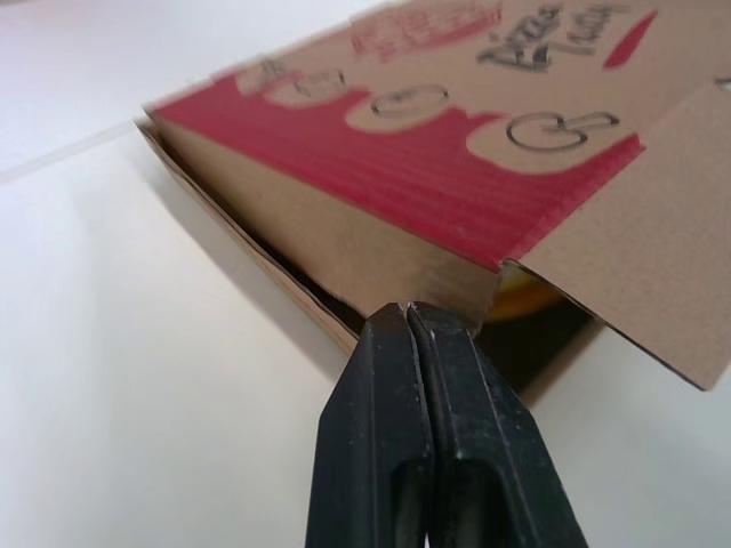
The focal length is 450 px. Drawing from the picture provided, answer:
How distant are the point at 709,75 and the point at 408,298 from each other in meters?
0.10

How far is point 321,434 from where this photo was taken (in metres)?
0.06

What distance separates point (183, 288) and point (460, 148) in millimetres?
131

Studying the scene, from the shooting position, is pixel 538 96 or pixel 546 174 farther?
pixel 538 96

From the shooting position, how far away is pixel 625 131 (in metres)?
0.11

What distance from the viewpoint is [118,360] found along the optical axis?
17.0cm

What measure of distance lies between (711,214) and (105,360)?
0.633 ft

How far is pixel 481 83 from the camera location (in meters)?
0.14

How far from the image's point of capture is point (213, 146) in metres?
0.16

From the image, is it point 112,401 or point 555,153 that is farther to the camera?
point 112,401

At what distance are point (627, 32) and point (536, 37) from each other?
3.1 centimetres

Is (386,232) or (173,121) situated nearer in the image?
(386,232)

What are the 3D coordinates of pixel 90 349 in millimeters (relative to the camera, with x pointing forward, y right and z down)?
(172, -107, 29)

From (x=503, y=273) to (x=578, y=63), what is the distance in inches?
4.13

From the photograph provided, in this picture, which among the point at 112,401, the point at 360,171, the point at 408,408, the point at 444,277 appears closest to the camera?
the point at 408,408

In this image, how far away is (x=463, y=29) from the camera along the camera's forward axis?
0.20 metres

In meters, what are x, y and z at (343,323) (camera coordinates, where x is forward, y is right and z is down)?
(0.136, -0.007, 0.015)

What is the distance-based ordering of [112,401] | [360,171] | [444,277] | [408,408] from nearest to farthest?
[408,408] → [444,277] → [360,171] → [112,401]

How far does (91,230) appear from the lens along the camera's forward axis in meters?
0.21

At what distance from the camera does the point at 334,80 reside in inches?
6.85

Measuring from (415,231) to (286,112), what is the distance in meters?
0.09

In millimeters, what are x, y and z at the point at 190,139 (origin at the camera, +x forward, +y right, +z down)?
(175, -69, -53)

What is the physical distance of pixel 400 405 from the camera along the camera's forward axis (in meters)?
0.06
